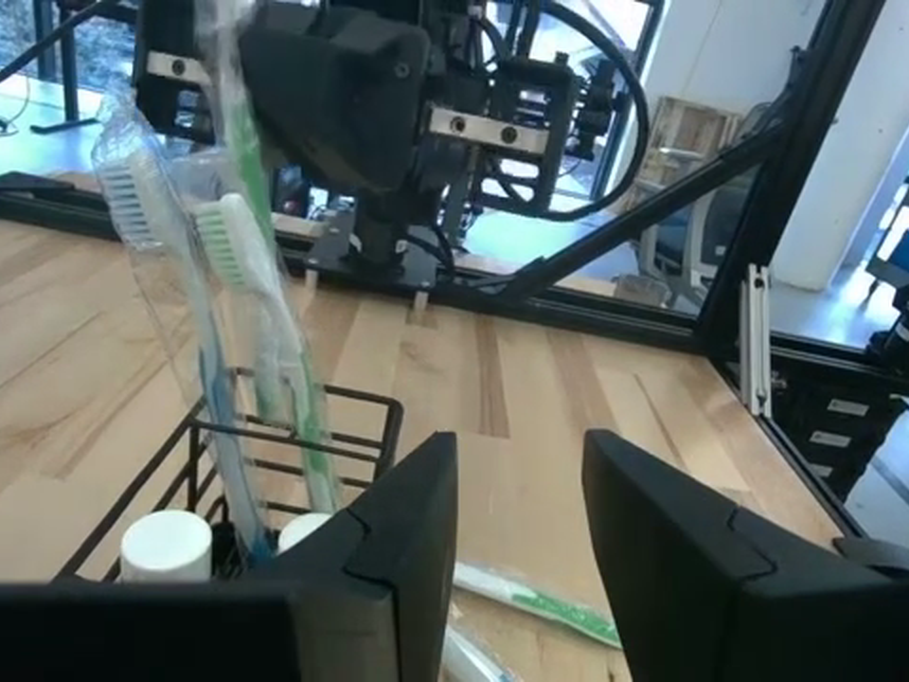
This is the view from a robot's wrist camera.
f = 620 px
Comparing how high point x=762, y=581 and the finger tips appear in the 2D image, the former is lower.
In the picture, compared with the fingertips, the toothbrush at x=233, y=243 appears higher.
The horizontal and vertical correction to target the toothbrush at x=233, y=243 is 7.8 centimeters to the left and 2.4 centimeters up.
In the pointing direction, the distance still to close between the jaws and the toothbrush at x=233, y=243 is 7.6 centimeters.
